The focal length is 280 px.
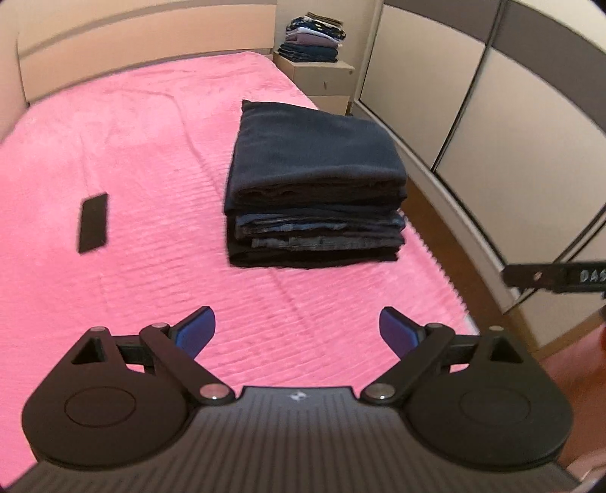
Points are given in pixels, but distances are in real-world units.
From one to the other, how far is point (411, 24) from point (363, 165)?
144.3 centimetres

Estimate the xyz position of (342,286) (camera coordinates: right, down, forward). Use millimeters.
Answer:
(68, 57, 480)

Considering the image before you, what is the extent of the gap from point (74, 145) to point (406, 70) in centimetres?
166.6

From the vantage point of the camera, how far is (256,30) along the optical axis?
3.745ft

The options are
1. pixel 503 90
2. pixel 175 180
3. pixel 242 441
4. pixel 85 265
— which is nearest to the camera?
pixel 242 441

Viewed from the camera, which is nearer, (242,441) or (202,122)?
(242,441)

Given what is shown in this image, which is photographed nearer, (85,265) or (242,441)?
(242,441)

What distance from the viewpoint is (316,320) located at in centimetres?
43.8

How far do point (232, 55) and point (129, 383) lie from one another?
63.04 inches

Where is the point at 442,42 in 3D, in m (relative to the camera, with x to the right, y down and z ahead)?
(0.712, -1.078, 1.001)

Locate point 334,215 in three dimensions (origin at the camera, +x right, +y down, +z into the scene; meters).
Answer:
(0.049, -0.061, 0.449)

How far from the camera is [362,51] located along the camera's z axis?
5.122 feet

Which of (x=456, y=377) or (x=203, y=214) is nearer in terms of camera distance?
(x=456, y=377)

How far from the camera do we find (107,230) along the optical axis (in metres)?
0.479

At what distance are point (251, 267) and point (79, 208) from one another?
1.500ft

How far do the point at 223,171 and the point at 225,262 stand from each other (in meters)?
0.255

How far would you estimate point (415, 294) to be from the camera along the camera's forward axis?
48.5 centimetres

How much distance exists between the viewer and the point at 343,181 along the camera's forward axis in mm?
414

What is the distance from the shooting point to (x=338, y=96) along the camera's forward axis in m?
1.524

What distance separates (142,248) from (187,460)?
0.517 meters

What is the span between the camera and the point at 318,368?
394 mm

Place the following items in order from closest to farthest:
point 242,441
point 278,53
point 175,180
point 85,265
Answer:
1. point 242,441
2. point 85,265
3. point 175,180
4. point 278,53

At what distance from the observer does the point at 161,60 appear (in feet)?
3.277
